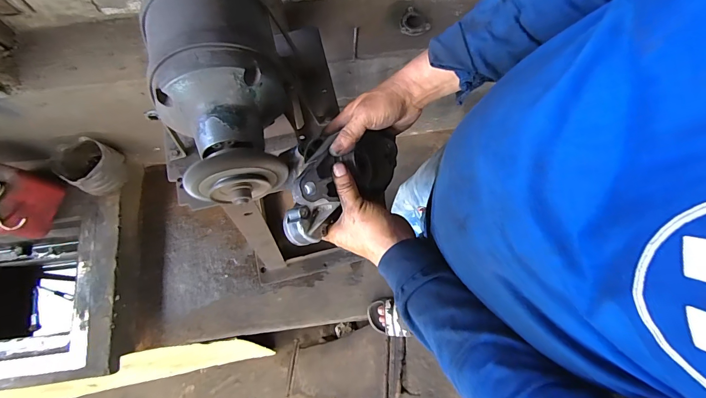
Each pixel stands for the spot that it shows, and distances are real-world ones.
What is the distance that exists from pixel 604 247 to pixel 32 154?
1.641m

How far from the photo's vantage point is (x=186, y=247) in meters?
1.324

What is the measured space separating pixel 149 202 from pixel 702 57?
5.047 ft

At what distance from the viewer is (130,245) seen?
4.051 feet

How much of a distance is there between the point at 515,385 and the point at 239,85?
0.398 metres

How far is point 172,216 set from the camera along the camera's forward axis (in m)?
1.373

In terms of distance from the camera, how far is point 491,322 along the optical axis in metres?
0.327

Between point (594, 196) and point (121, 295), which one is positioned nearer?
point (594, 196)

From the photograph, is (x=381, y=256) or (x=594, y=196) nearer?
(x=594, y=196)

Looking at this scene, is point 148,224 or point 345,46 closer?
point 345,46

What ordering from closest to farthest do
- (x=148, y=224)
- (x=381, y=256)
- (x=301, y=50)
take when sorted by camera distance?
1. (x=381, y=256)
2. (x=301, y=50)
3. (x=148, y=224)

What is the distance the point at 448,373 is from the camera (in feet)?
1.102

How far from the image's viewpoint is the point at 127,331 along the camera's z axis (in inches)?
46.71

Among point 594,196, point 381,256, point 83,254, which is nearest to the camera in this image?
point 594,196

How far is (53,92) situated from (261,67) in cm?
87.4

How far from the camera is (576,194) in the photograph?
0.217m

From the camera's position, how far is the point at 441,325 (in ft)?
1.113

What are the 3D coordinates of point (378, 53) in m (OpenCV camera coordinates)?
(0.068, -0.391, 0.953)

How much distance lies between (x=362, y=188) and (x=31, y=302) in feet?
5.021

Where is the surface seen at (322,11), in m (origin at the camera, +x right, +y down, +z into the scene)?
(-0.084, -0.516, 0.977)

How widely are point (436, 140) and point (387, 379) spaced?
90.1 centimetres

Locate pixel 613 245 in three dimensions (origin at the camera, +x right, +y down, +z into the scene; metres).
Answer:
(0.135, 0.024, 0.186)

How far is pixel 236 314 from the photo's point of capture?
1254 millimetres
